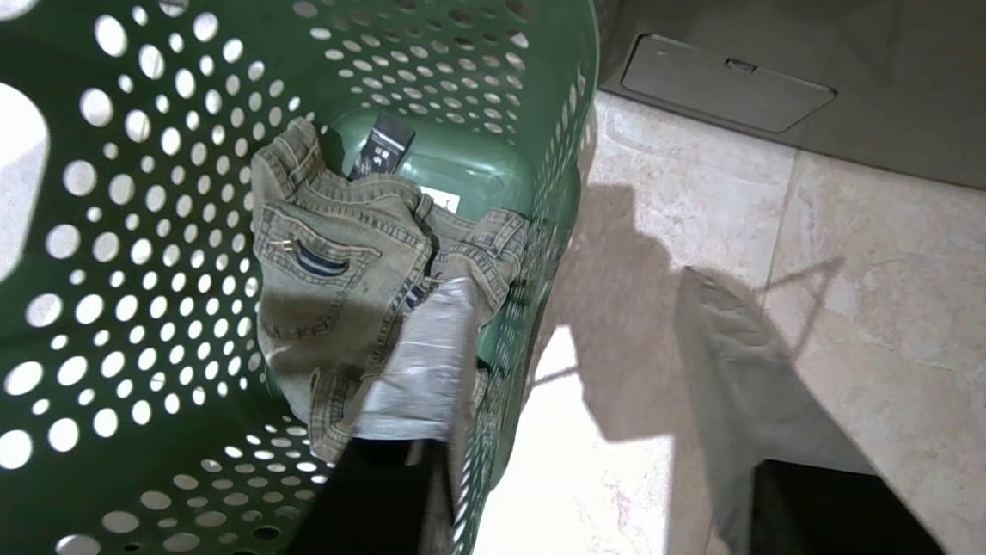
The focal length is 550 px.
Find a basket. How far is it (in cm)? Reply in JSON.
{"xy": [151, 476], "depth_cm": 37.6}
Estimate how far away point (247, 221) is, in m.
0.48
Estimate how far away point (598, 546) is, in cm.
58.3
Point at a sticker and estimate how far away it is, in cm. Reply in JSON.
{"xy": [445, 199], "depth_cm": 57.4}
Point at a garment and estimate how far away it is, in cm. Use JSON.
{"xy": [358, 246], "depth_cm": 49.6}
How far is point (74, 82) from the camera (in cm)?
29.6
